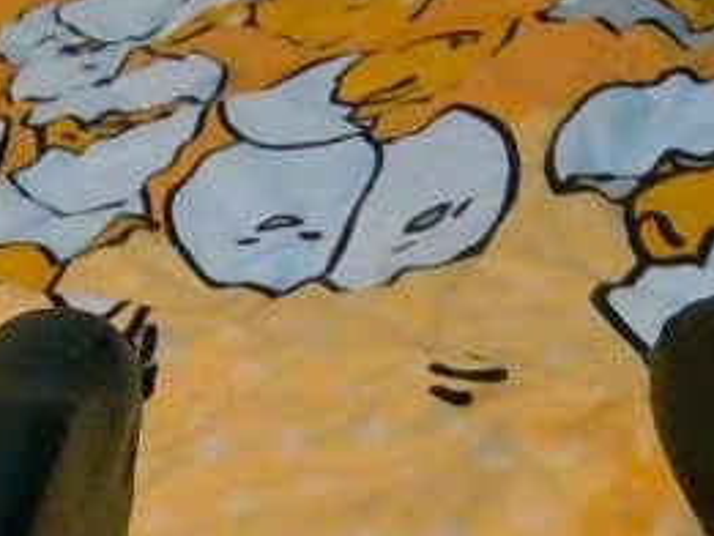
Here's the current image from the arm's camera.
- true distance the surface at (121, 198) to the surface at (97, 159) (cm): 6.5
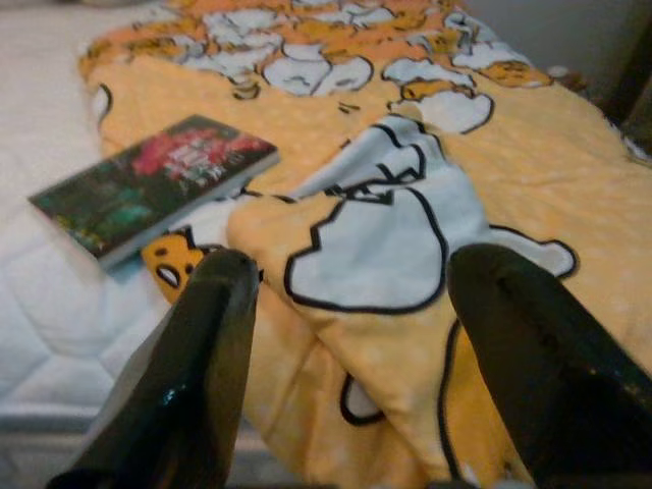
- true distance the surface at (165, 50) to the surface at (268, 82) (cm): 26.2
